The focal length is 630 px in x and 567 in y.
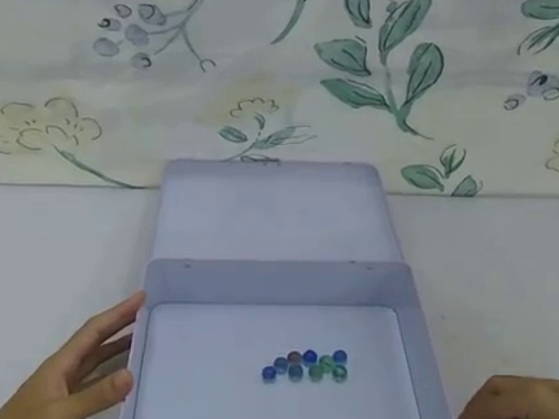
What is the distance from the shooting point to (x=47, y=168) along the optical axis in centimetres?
69.6

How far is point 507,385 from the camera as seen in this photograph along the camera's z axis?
21.30 inches

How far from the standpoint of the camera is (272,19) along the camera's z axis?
0.543 m

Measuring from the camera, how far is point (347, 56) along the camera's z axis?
59.3 centimetres

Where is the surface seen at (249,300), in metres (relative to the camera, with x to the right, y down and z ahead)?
(-0.028, 0.092, 0.614)

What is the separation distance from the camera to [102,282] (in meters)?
0.658

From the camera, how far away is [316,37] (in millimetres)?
563

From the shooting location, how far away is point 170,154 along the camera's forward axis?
680mm

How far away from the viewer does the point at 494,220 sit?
0.746 meters

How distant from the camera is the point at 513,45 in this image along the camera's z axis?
23.44 inches
